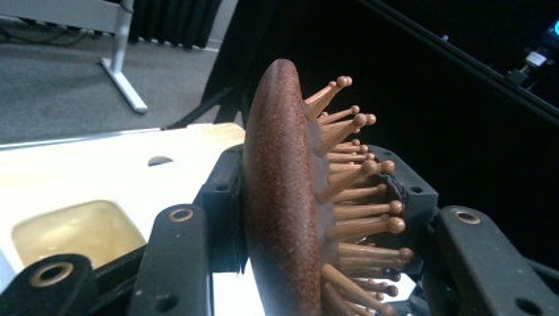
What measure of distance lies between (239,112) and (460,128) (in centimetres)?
109.8

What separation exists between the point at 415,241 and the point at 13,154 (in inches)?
18.98

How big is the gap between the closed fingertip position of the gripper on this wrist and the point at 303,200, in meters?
0.043

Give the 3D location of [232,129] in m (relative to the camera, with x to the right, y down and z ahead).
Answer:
(-0.108, -0.066, 0.660)

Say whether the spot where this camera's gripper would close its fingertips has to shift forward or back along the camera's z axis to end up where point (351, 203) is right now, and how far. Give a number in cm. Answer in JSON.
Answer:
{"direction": "back", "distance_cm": 2.1}

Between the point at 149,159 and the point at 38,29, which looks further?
the point at 38,29

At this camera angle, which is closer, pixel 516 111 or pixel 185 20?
pixel 516 111

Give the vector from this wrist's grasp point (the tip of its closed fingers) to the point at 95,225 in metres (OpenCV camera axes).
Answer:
(-0.171, 0.052, 0.135)

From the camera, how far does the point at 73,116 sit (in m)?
1.278

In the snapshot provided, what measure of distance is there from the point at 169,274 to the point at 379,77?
4.032 ft

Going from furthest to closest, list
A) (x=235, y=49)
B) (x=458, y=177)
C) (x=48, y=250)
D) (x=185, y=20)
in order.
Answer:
(x=185, y=20) → (x=235, y=49) → (x=458, y=177) → (x=48, y=250)

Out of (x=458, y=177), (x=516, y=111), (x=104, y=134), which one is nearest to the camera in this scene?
(x=516, y=111)

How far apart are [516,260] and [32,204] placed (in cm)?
41.6

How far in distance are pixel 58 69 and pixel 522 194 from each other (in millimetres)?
2084

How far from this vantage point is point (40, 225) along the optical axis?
0.713ft

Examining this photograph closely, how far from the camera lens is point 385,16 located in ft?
3.607

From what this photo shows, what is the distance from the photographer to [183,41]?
2299 mm

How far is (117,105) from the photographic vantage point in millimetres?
1463

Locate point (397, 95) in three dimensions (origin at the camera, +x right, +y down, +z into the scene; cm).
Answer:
(46.1, -24.6, 111.7)

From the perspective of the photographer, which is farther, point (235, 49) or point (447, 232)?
point (235, 49)

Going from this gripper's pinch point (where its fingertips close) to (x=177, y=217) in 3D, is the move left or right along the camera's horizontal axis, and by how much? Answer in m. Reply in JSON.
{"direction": "left", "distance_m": 0.036}

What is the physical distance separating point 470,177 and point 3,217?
119.3 cm

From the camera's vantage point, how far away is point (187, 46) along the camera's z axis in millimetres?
2363

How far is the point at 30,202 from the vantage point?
0.317 meters

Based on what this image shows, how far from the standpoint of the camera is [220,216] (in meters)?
0.080

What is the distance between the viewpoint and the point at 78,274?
0.057 metres

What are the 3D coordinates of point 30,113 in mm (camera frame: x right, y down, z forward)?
(-1035, -185, 1182)
